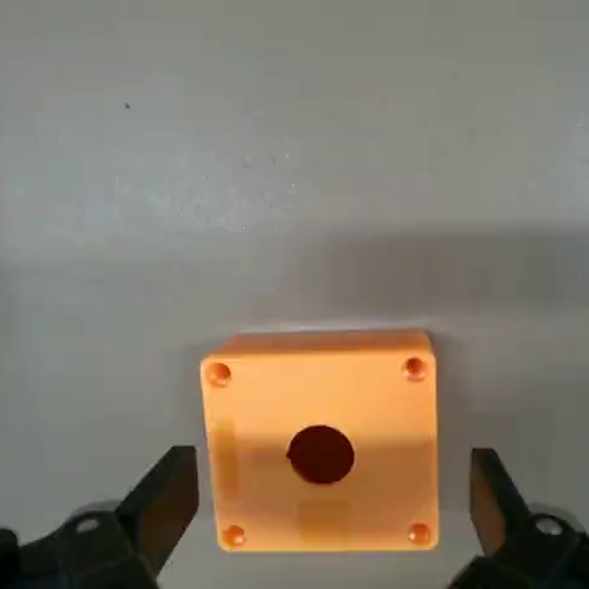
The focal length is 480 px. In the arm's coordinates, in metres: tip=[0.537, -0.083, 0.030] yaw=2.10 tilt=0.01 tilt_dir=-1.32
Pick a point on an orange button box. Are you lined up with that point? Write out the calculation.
Orange button box: pixel (320, 436)
Where the gripper would land: (337, 448)
Error right in the picture: about -0.006 m
Error up in the picture: about 0.004 m
Picture right, in the arm's axes = (cos(yaw), sin(yaw)) = (cos(2.10), sin(2.10)) = (-0.505, 0.863)
Picture up, in the arm's axes = (-sin(yaw), cos(yaw)) = (-0.863, -0.505)
Move = error right * picture right + error up * picture up = -0.006 * (-0.505, 0.863) + 0.004 * (-0.863, -0.505) = (0.000, -0.007) m
Target = tip + move = (0.537, -0.083) + (0.000, -0.007) = (0.537, -0.090) m
Length of the move = sqrt(0.000^2 + (-0.007)^2) = 0.007 m
Lined up (within 0.02 m)? 0.007 < 0.02, so yes
